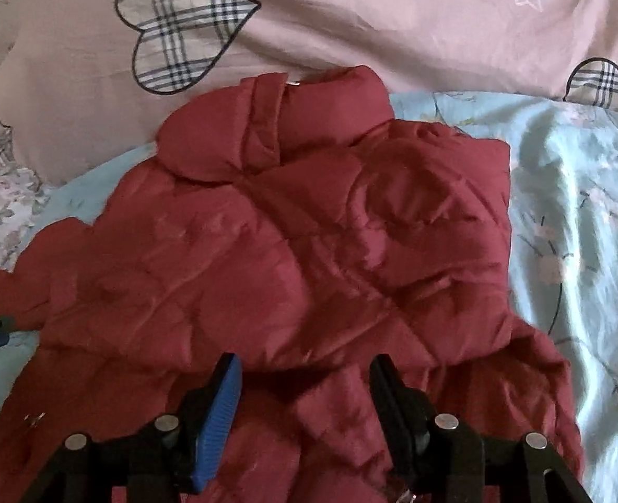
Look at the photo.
At what distance from the camera does the surface at (446,229) appear? Answer in m.
Answer: 0.190 m.
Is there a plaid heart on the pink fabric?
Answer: Yes, there is a plaid heart on it.
Need the farther of the surface at (377,426) and the surface at (481,237) from the camera.
Answer: The surface at (481,237).
I want to know how far the puffer jacket at (296,254) is from the camera. Answer in m.
Answer: 0.225 m.
Given the surface at (511,404) and the point at (400,8), return the one farther from the camera.
Answer: The point at (400,8).
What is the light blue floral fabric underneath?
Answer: The red puffer jacket
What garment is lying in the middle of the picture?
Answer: Jacket
